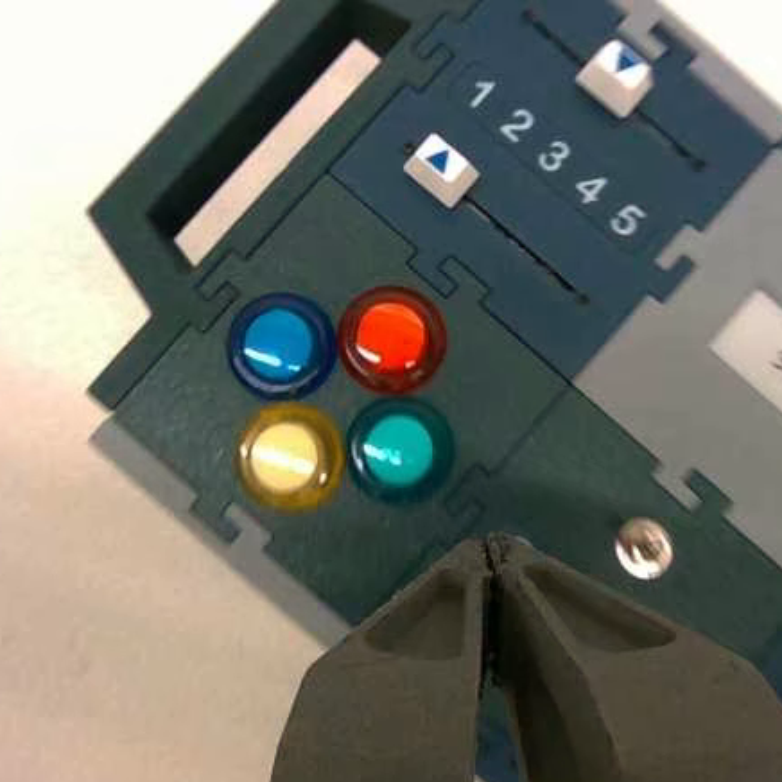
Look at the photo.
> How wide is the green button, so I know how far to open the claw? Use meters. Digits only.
0.032
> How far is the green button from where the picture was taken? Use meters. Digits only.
0.225
